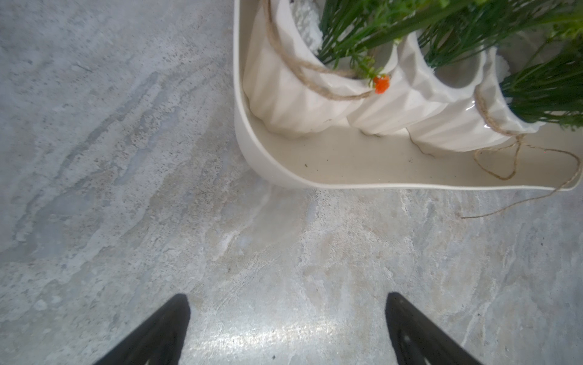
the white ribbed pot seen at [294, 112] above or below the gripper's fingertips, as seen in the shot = Above.
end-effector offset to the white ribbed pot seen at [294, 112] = 4mm to the right, then 68mm up, then 76mm forward.
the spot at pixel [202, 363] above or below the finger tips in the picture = Below.
